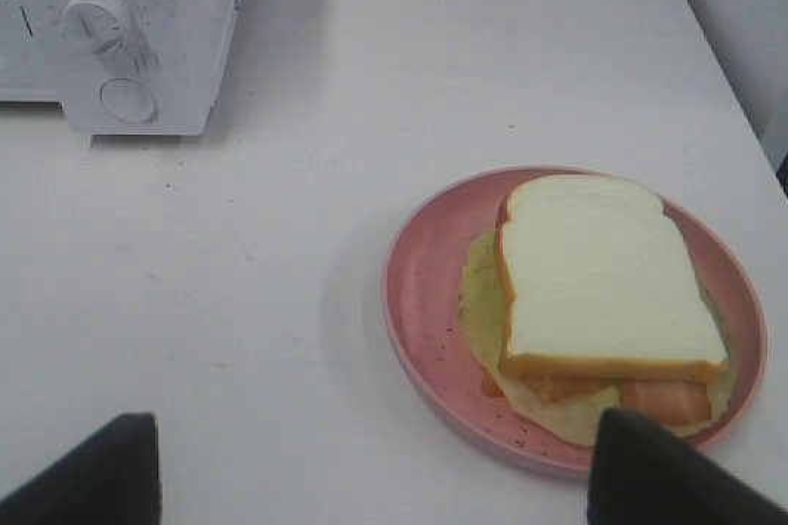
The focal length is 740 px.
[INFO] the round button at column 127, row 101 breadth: 35 mm
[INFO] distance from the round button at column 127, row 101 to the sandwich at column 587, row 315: 329 mm
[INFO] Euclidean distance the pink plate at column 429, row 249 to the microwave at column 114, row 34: 227 mm
